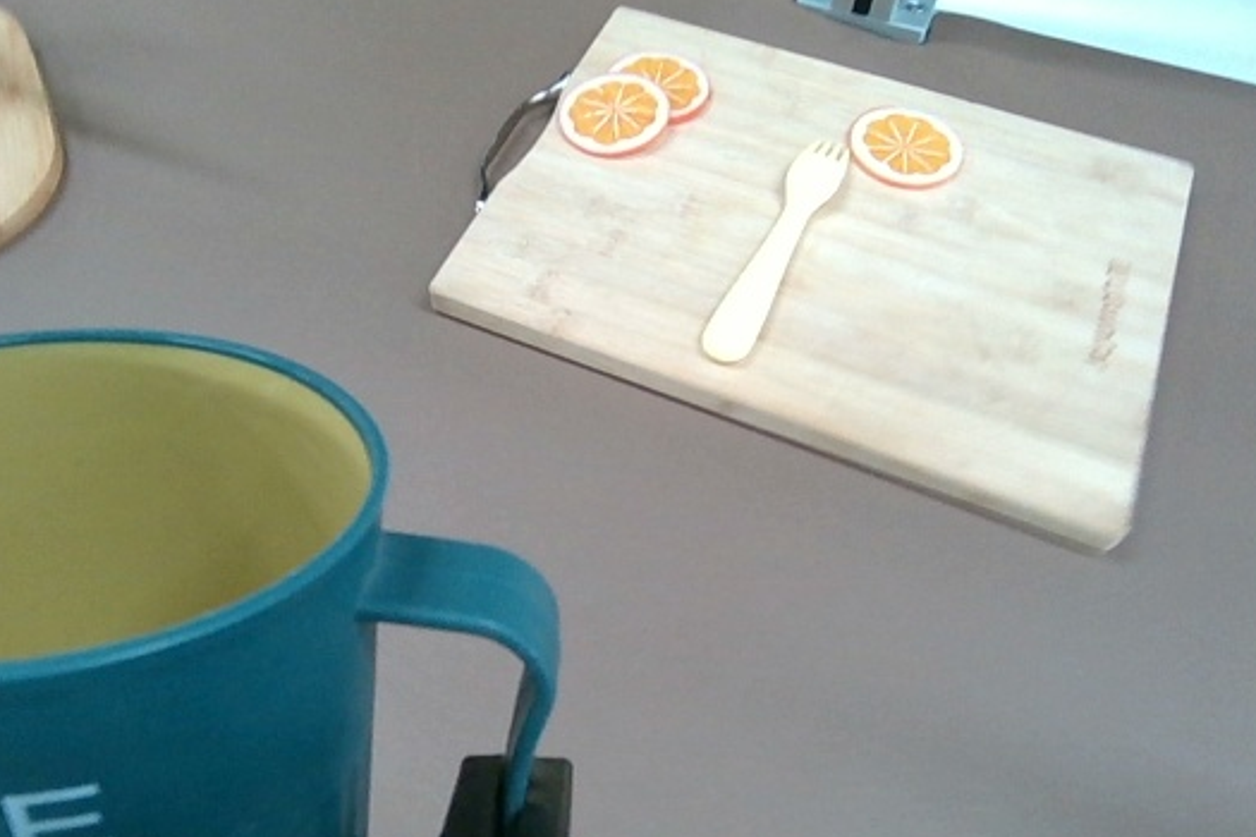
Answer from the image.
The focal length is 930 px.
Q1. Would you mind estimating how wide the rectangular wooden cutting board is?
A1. Approximately 32.3 cm

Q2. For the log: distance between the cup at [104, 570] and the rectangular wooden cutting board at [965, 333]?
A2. Approximately 38.8 cm

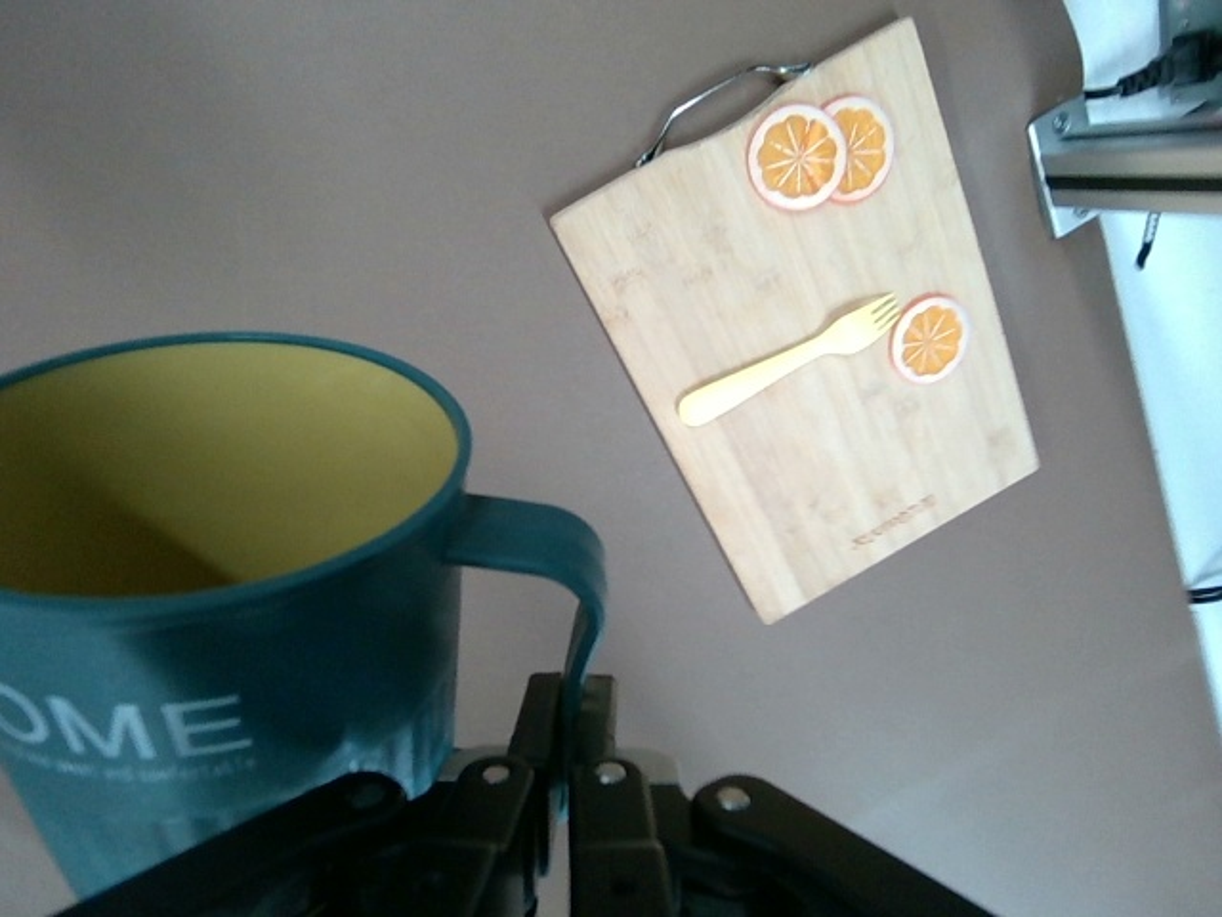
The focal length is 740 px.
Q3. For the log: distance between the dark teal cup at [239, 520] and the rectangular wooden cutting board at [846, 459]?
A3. Approximately 41.7 cm

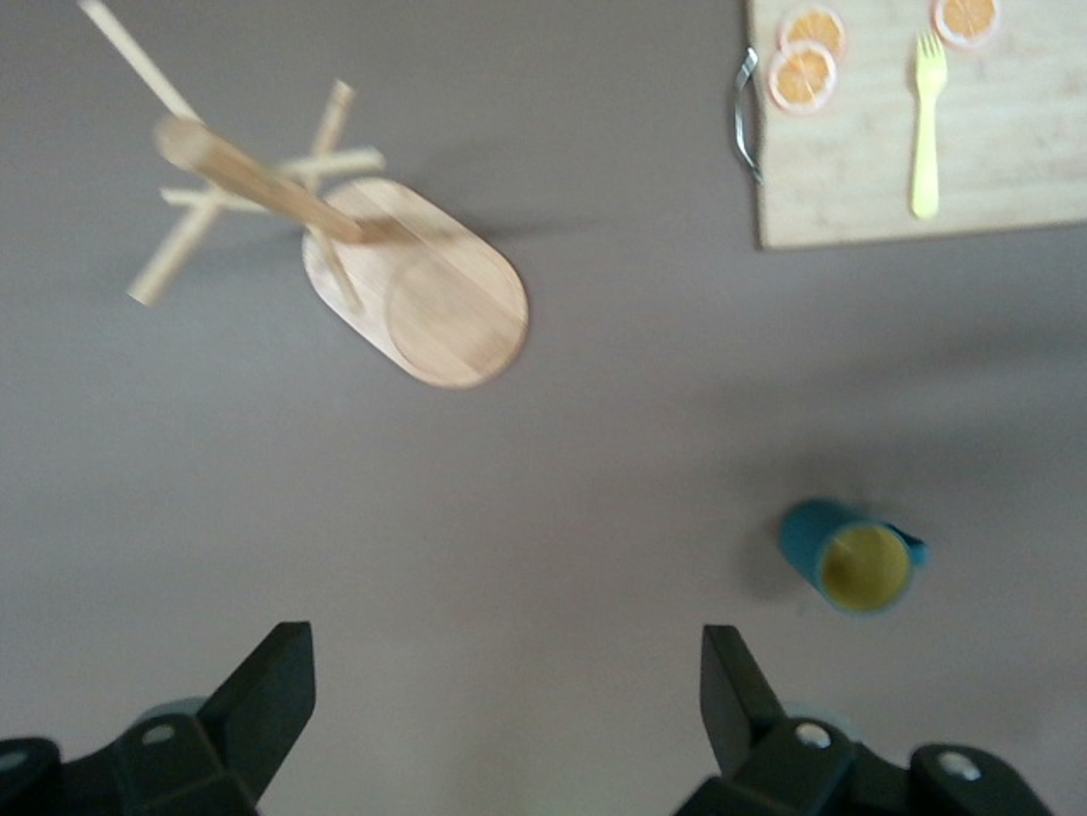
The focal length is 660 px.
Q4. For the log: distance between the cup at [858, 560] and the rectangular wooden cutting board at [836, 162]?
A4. Approximately 36.3 cm

